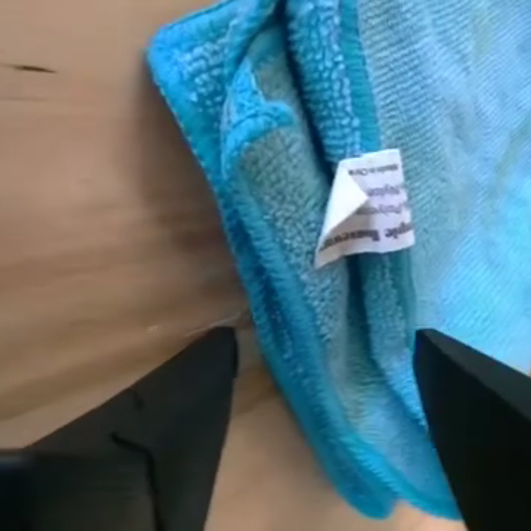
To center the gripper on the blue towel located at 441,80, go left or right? right
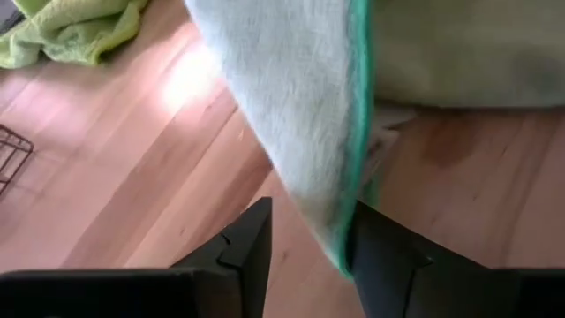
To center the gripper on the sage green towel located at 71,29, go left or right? left
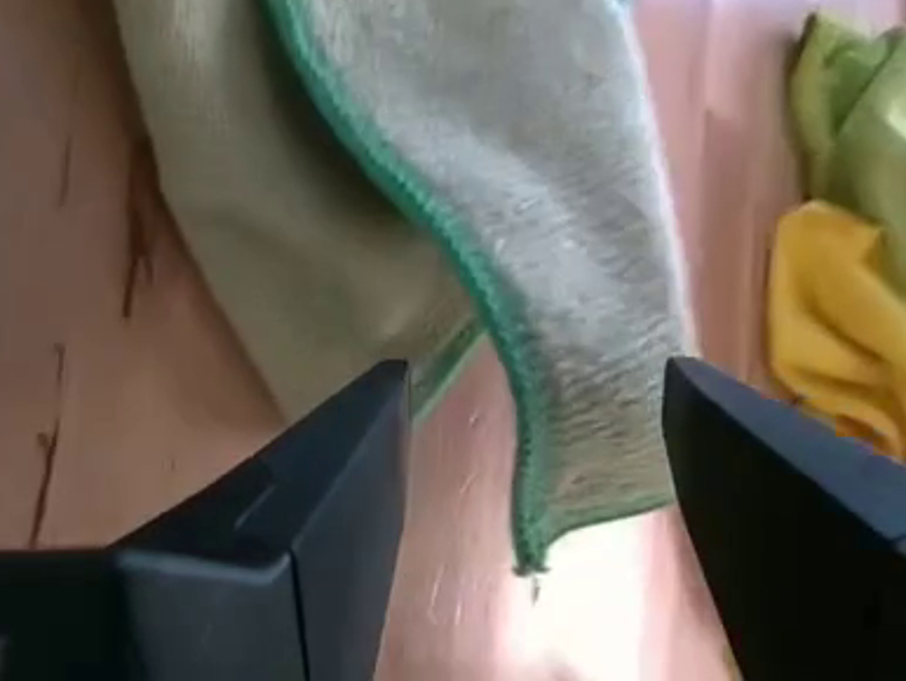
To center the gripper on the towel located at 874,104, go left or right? right
